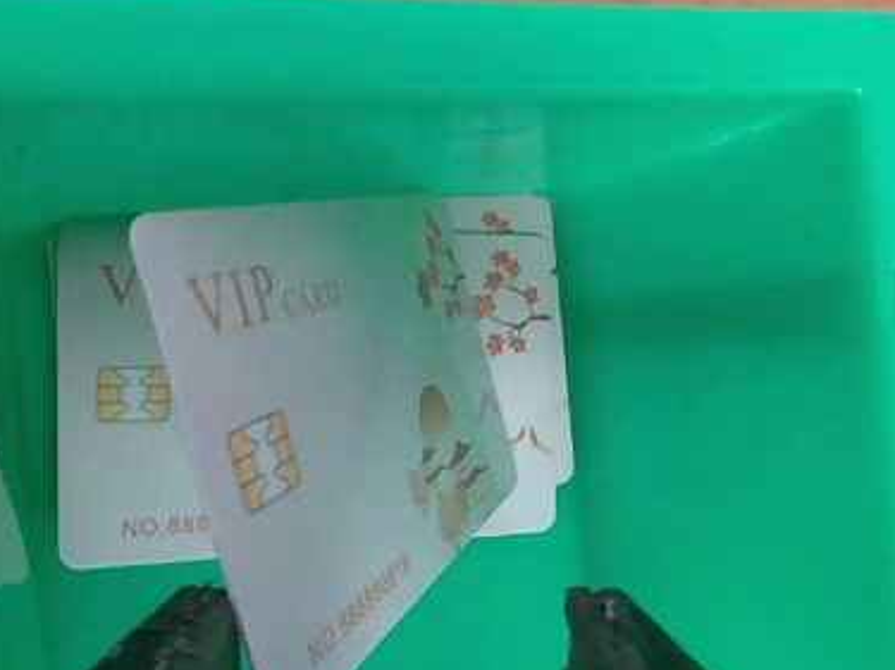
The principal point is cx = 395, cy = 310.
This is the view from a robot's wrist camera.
Query: Where in 3D space is the white VIP card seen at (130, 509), relative to the camera? Use the camera axes x right, y down, z forward and give the answer in centimetres.
Result: (-4.2, 3.1, 14.8)
